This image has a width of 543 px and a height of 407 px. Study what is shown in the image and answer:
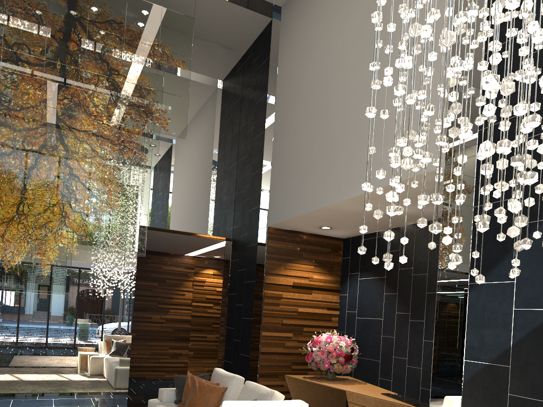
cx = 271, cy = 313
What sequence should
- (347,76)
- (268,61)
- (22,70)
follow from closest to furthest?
(347,76)
(22,70)
(268,61)

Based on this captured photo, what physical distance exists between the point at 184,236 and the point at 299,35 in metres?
3.46

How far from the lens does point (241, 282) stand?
23.7 ft

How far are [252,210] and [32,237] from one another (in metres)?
3.05

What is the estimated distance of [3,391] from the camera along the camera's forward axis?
6.26 m

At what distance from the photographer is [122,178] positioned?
601 cm

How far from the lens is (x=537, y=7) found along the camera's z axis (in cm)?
297

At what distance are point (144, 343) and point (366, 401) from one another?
20.6ft

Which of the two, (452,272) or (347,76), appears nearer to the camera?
(452,272)

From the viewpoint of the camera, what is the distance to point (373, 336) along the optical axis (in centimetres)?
625

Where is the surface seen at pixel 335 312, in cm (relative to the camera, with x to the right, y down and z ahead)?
(97, -1, 698)

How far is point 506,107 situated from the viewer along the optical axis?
1.47 meters

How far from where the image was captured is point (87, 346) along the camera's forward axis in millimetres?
6724

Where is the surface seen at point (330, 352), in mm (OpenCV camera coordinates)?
(768, 512, 5937)

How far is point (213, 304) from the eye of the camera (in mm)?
10647

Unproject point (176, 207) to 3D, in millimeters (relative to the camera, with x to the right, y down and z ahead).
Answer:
(-1512, -1681, 7261)

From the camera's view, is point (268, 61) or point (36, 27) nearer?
point (36, 27)

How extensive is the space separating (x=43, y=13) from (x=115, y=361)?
460cm

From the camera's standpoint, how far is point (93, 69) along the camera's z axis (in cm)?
582

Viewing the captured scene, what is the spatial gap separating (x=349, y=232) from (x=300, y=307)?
4.19 feet

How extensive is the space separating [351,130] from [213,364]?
7027mm

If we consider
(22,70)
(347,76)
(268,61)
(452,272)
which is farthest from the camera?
(268,61)

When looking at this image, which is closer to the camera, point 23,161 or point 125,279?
point 23,161
